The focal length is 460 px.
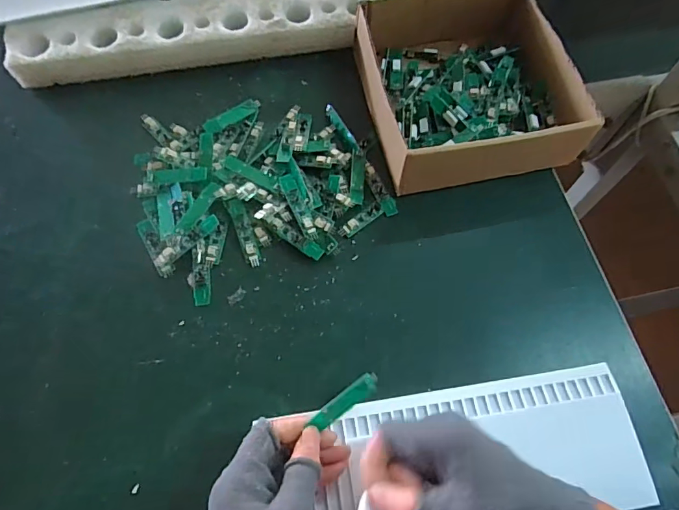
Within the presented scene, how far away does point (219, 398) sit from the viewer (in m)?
0.379

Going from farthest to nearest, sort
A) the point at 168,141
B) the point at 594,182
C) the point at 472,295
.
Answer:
the point at 594,182 → the point at 168,141 → the point at 472,295

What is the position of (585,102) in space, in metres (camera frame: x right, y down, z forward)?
(0.239, -0.148, 0.437)

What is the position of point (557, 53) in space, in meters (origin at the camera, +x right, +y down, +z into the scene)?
(0.222, -0.204, 0.457)

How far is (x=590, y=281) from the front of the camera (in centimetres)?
42.1

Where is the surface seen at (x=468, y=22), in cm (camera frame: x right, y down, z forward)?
(14.8, -26.7, 52.1)

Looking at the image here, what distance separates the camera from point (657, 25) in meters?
0.622

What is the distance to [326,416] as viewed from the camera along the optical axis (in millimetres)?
345

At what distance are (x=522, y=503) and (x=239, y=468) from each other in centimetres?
18.1

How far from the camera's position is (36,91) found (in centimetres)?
51.8

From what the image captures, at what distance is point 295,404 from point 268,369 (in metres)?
0.038

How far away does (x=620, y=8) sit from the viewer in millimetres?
642

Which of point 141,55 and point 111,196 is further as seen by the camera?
point 141,55

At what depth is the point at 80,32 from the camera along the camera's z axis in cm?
50.6

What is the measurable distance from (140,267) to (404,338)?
248 mm

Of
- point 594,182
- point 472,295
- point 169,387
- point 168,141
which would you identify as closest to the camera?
point 169,387

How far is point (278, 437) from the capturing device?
0.332m

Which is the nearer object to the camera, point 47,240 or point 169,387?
point 169,387

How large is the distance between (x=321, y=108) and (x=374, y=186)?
115 millimetres

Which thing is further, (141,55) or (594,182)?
(594,182)

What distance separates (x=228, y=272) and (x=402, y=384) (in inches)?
7.29

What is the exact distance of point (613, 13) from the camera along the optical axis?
0.649m

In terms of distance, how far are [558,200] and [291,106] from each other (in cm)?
29.8
